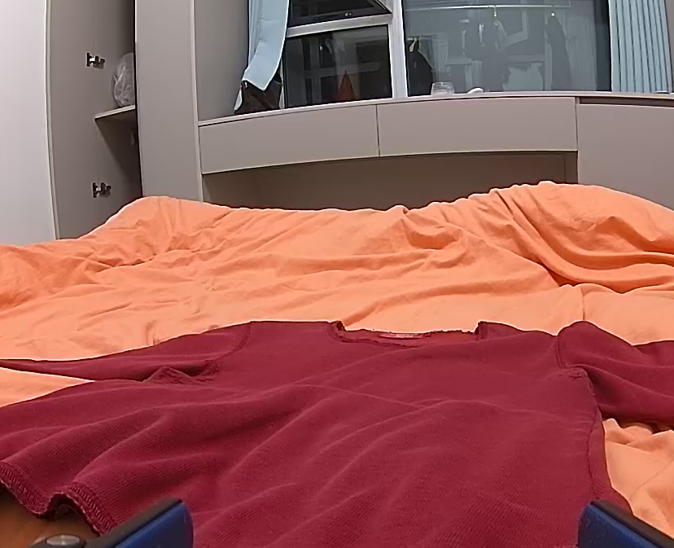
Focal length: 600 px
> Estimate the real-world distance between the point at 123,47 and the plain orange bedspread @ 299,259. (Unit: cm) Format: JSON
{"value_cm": 196.5}
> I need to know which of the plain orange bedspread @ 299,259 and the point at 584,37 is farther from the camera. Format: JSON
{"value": "point at 584,37"}
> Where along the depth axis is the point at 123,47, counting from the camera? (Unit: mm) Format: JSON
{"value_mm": 2591}
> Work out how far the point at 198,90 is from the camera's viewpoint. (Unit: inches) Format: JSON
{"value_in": 90.0}
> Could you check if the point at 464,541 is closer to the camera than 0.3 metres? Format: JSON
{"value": true}
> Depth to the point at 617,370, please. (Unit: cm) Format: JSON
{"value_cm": 48.6}
